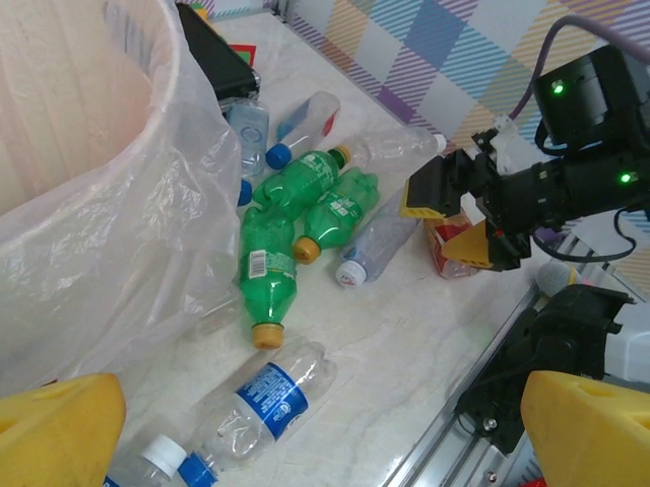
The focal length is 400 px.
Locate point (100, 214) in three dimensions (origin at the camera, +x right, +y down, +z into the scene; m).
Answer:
(-0.068, -0.009, 0.123)

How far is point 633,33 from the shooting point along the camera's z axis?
50.8 centimetres

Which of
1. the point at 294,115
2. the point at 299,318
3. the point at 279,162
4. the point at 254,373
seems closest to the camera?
the point at 254,373

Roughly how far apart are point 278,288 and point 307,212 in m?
0.13

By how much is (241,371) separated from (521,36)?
0.61 meters

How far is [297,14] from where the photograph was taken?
2.813ft

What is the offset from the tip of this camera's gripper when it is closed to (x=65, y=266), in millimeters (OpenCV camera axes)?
(-75, -29, 22)

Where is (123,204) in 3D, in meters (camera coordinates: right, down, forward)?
(-0.063, -0.013, 0.128)

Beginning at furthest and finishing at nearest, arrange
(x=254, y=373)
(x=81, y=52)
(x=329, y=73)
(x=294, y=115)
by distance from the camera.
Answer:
(x=329, y=73) > (x=294, y=115) > (x=254, y=373) > (x=81, y=52)

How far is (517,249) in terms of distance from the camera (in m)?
0.39

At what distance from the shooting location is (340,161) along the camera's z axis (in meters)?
0.55

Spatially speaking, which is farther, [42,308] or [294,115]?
[294,115]

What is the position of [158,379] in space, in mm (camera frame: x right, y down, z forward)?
(-150, 127, 371)

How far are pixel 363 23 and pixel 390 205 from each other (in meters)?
0.44

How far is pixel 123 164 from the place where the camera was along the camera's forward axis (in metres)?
0.13

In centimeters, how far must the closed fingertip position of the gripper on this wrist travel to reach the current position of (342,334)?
36.5

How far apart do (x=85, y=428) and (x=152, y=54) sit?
0.18 metres

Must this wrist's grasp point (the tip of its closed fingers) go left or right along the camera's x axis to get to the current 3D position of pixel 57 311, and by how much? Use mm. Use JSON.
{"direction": "left", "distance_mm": 76}

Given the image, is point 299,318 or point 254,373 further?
point 299,318

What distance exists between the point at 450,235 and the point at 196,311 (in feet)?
1.31

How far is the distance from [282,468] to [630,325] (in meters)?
0.33

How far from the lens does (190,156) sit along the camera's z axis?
17.1 centimetres

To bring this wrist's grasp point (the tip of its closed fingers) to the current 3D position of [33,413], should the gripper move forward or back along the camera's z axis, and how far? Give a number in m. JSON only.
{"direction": "back", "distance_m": 0.023}

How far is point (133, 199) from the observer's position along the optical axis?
0.13m

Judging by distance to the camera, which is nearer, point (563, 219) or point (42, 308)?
point (42, 308)

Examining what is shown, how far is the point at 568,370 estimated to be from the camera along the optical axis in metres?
0.37

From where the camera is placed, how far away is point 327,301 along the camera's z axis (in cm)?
46.9
